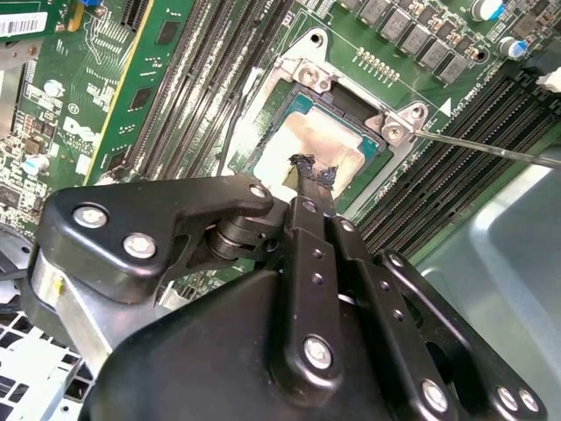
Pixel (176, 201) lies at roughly 3.5in from the camera.
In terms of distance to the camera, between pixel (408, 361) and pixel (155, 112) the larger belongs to pixel (155, 112).
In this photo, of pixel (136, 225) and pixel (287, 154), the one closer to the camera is pixel (136, 225).
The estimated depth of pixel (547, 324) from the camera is 5.1in.
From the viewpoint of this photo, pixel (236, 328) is 2.6in away.
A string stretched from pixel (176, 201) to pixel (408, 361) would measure 2.6in.
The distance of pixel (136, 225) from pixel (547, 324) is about 5.8in.
